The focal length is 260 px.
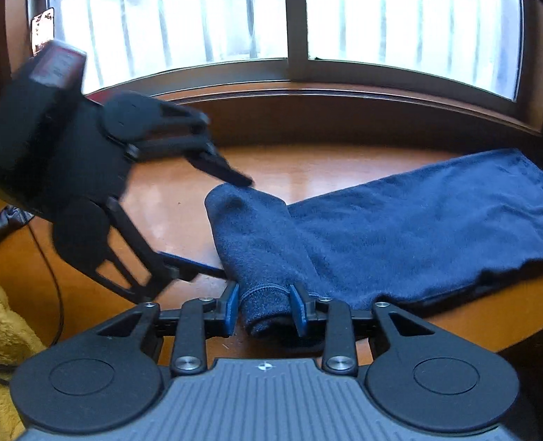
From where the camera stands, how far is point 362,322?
0.284ft

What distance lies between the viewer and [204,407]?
0.135ft

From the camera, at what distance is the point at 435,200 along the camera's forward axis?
0.836 feet

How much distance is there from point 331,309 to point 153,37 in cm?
72.6

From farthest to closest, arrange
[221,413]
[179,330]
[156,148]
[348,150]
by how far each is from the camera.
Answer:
[348,150]
[156,148]
[179,330]
[221,413]

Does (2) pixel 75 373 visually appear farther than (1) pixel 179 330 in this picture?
No

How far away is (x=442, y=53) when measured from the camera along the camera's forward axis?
0.483m

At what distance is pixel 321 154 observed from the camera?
0.386m

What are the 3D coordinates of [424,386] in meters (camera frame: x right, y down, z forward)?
(0.035, 0.037, 0.043)

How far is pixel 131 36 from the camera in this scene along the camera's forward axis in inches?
19.01

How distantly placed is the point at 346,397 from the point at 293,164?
0.344 meters

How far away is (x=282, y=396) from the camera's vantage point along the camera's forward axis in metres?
0.046

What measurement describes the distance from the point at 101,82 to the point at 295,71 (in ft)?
1.788

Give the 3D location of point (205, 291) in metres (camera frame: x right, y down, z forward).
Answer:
(-0.056, 0.060, 0.211)

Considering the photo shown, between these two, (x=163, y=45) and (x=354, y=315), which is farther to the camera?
(x=163, y=45)

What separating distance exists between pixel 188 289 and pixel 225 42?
1.974 feet

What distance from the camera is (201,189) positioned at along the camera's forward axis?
32.7 centimetres
